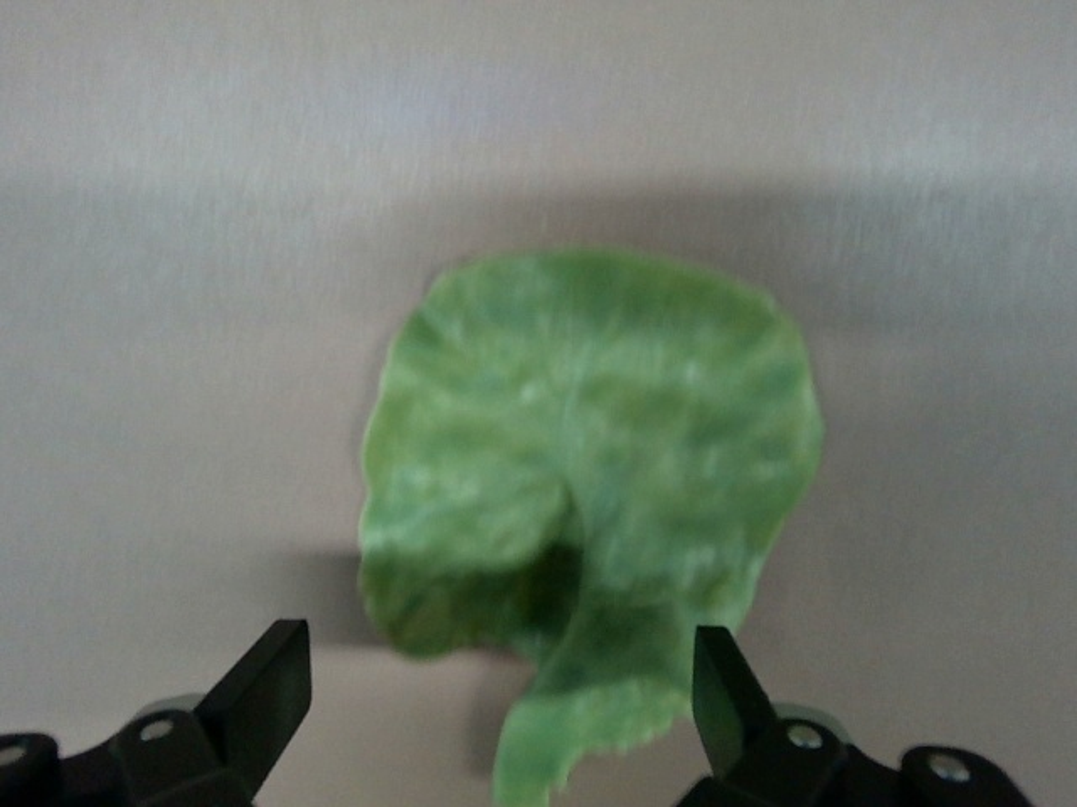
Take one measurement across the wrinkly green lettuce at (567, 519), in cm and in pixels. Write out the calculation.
Physical size ≈ 10.5 cm
Endpoints: (368, 424), (750, 607)
Size in pixels = sqrt((750 - 368)^2 + (607 - 424)^2) = 424 px
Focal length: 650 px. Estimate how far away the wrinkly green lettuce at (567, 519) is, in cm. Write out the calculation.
Distance = focal length * physical size / size in pixels = 650 * 10.5 / 424 = 16.1 cm
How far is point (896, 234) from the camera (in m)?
0.142
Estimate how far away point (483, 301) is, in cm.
14.5
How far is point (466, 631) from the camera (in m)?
0.162
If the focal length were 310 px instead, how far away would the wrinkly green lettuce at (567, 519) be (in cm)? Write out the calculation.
Distance = focal length * physical size / size in pixels = 310 * 10.5 / 424 = 7.7 cm
